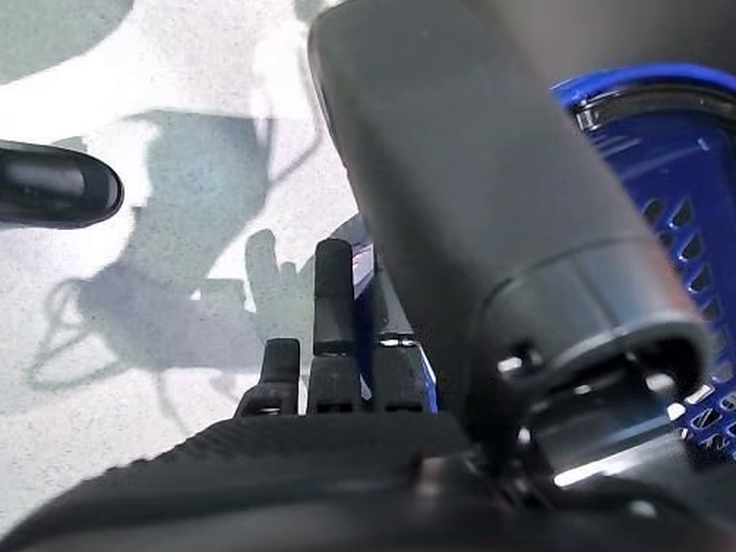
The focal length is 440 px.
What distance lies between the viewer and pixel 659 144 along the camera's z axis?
0.869ft

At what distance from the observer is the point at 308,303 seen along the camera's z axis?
47.1 cm

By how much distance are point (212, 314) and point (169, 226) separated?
92 mm

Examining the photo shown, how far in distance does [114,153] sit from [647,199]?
17.16 inches

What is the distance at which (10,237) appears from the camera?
1.264 feet

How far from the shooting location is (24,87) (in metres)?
0.388

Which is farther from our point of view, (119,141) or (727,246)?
(119,141)

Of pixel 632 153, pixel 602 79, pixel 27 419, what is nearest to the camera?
pixel 602 79

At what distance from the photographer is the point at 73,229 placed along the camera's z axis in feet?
1.313

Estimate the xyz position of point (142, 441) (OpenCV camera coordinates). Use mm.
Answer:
(-211, 156, 421)

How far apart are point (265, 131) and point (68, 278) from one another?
0.225 metres

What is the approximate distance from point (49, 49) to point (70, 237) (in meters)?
0.161

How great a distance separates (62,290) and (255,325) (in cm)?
16.8

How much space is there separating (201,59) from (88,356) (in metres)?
0.294

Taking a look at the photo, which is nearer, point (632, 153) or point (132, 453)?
point (632, 153)

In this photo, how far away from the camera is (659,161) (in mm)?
282

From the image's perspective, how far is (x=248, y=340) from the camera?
1.481 ft

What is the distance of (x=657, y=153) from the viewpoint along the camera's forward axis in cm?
27.5

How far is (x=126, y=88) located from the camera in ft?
1.355

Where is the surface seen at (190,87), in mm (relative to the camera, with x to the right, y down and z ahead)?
(-165, -178, 431)

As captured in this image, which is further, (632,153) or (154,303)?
(154,303)

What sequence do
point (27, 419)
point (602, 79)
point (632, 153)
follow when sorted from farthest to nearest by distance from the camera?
point (27, 419), point (632, 153), point (602, 79)

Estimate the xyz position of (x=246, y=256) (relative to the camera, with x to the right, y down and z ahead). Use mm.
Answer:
(-120, -20, 450)
